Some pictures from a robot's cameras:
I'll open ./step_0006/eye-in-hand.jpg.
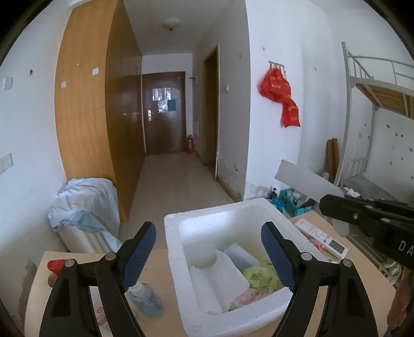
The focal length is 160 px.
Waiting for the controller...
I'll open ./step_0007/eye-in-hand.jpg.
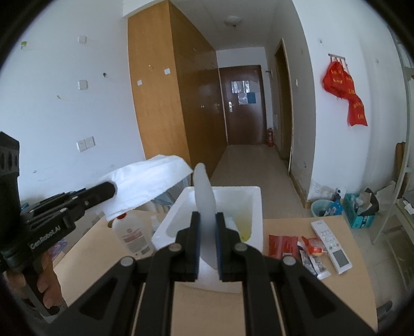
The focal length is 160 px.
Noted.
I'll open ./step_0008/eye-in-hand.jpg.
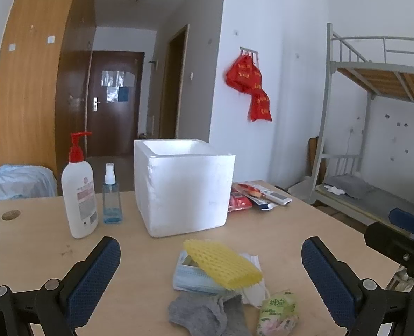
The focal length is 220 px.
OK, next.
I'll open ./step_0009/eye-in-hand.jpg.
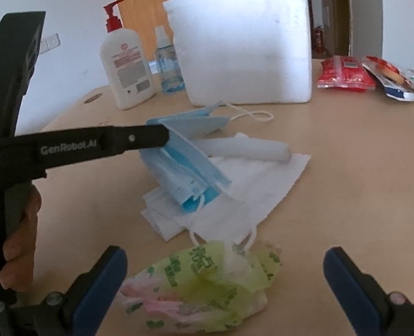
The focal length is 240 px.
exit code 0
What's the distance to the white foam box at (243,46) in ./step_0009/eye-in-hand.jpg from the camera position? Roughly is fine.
0.25 m, roughly.
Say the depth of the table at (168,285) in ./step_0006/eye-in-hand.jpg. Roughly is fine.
I'd say 0.27 m.
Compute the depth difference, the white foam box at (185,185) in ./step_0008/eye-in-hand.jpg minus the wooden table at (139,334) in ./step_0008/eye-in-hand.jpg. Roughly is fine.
I'd say 0.20 m.
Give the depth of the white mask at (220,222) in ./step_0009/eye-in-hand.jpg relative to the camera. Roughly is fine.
Roughly 0.16 m from the viewpoint.
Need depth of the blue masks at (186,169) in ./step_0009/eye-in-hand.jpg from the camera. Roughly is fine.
Its depth is about 0.18 m.
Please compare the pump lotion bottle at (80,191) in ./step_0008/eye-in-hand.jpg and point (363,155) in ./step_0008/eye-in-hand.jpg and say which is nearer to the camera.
Closer: the pump lotion bottle at (80,191) in ./step_0008/eye-in-hand.jpg
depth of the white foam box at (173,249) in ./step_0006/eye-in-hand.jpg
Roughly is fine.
That's 0.17 m.
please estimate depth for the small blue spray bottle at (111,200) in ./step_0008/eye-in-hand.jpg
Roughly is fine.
Around 0.41 m.
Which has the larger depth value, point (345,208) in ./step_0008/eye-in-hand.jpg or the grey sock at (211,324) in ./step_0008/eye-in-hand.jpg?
Point (345,208) in ./step_0008/eye-in-hand.jpg, it's more distant.
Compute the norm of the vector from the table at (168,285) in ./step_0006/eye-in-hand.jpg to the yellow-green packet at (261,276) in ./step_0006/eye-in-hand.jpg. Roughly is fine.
Roughly 0.19 m.
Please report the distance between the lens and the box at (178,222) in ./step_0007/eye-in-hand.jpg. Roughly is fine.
The camera is 0.29 m from the box at (178,222) in ./step_0007/eye-in-hand.jpg.
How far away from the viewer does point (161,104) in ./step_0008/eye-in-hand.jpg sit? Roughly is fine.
Around 3.01 m.
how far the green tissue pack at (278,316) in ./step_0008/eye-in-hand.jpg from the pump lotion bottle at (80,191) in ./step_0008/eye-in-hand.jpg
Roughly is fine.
I'd say 0.37 m.
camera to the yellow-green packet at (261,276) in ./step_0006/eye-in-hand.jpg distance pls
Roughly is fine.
Looks like 0.18 m.
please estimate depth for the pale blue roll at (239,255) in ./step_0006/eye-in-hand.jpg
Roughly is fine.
Somewhere near 0.24 m.
